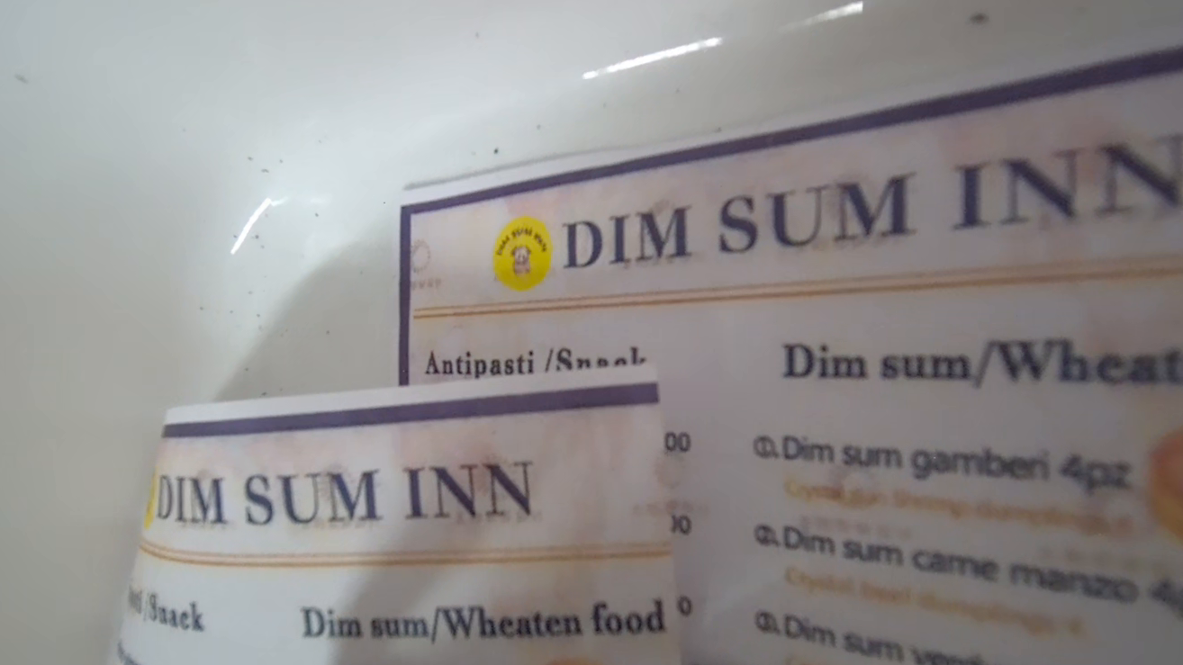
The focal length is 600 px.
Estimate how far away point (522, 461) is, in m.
0.10
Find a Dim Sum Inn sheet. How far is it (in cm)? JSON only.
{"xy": [1016, 327], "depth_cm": 8.0}
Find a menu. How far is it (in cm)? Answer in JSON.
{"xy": [416, 544], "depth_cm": 10.6}
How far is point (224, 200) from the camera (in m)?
0.13
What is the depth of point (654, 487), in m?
0.10
